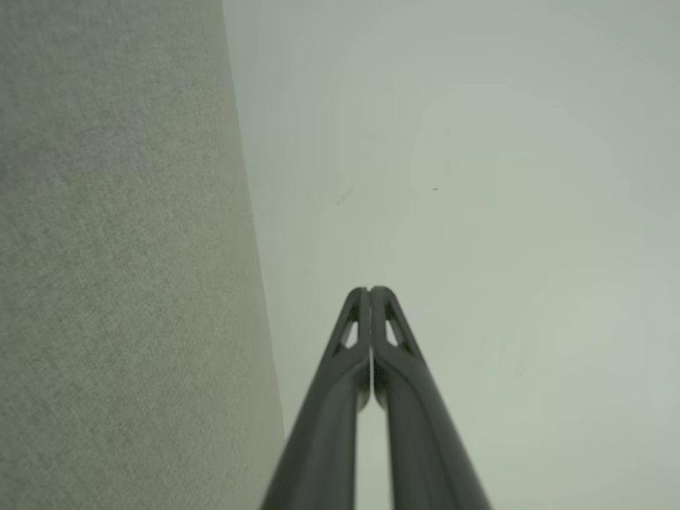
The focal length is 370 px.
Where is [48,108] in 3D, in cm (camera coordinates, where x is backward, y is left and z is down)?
(-13.1, 10.3, -5.2)

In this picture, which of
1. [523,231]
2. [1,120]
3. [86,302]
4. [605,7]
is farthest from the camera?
[523,231]

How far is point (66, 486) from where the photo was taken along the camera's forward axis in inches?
5.64

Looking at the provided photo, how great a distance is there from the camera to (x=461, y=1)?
45.1cm

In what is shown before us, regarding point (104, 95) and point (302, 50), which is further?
point (302, 50)

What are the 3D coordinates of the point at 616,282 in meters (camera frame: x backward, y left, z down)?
(-0.574, -0.449, 0.045)

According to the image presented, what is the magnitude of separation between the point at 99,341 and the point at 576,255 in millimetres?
627

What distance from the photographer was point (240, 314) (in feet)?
1.00

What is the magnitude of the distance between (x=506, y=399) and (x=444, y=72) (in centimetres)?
59.1

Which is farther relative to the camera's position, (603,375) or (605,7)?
(603,375)

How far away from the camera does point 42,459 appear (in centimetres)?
13.3

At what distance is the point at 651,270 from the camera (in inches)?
21.96

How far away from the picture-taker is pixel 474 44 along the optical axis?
0.47 m

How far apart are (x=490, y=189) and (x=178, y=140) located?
1.515ft

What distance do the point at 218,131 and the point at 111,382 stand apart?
0.18 metres

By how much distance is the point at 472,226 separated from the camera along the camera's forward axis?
57.4cm

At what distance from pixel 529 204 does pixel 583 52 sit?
215mm

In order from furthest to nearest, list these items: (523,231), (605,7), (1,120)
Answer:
(523,231)
(605,7)
(1,120)

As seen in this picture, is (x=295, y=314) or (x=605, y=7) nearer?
(x=605, y=7)

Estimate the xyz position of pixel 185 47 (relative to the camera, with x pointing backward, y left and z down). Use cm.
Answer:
(-22.1, 9.2, -12.4)

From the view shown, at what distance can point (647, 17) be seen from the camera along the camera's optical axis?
42.5 centimetres

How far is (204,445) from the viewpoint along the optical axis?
243mm

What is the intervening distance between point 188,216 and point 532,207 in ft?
1.66
